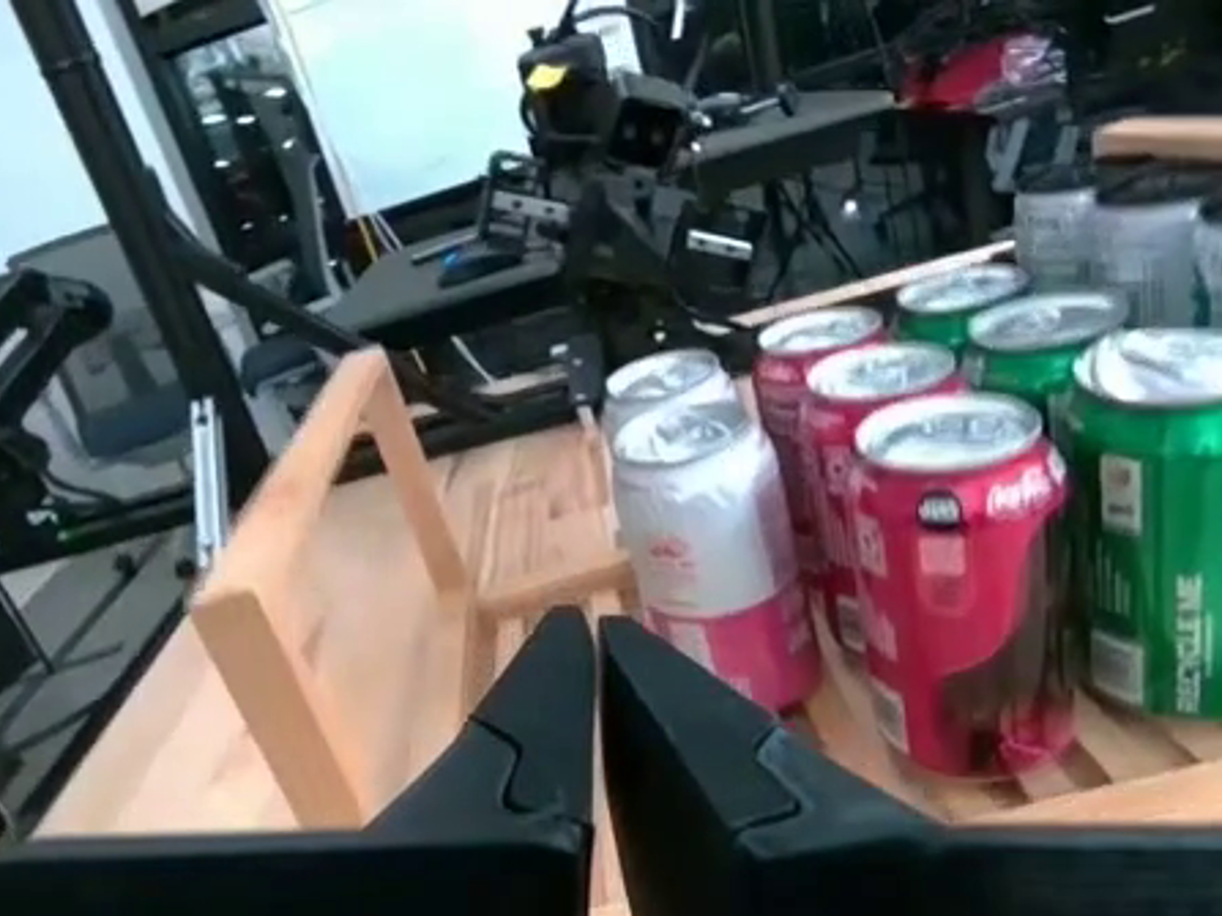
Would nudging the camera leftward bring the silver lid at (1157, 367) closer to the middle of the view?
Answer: no
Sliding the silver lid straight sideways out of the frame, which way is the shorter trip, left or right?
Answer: right
